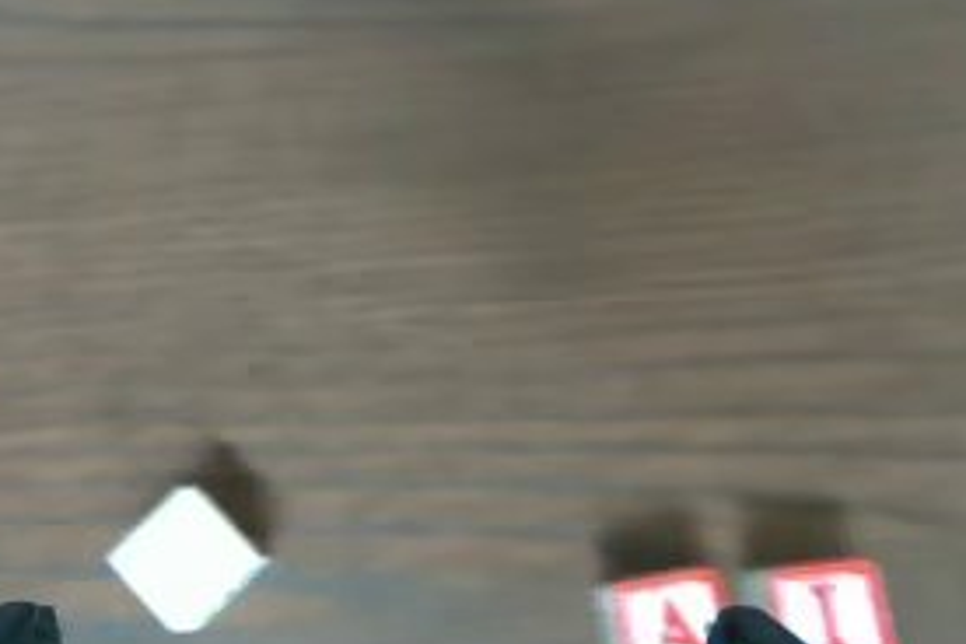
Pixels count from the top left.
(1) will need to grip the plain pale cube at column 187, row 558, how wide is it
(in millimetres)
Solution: 33 mm.
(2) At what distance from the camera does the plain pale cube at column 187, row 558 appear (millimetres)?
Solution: 327 mm.
